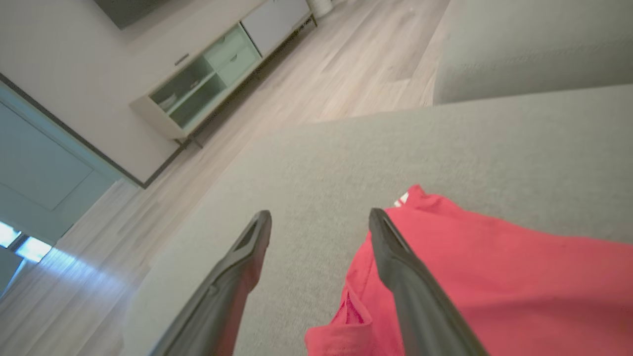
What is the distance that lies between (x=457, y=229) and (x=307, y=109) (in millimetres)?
1369

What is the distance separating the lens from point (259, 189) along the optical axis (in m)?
0.385

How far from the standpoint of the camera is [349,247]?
230mm

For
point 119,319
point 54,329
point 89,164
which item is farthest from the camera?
point 89,164

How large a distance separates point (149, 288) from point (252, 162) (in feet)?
0.909

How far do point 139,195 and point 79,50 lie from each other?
1049mm

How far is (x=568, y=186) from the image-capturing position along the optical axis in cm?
16.9

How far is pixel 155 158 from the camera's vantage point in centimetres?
197.1

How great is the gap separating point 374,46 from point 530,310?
1.764 metres

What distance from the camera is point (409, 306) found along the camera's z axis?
0.067 m

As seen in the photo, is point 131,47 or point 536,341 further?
point 131,47

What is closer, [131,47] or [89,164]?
[131,47]

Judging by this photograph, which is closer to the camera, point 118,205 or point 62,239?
point 118,205

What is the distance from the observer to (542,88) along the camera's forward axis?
36.5 cm

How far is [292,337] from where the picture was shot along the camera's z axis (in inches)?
8.16

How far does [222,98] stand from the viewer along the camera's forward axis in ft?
6.464

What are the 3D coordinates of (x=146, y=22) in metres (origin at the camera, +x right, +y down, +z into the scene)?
(-1.269, -1.307, 1.747)

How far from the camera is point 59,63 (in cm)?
145.1

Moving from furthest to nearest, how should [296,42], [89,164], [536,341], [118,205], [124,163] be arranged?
[296,42], [89,164], [118,205], [124,163], [536,341]

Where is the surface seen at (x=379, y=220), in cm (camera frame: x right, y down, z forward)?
(2.5, 0.9, 9.7)

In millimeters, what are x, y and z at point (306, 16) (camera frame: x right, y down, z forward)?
(-110, -1924, 2539)

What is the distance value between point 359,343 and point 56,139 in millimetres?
3048

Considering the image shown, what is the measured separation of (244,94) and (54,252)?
2337 mm
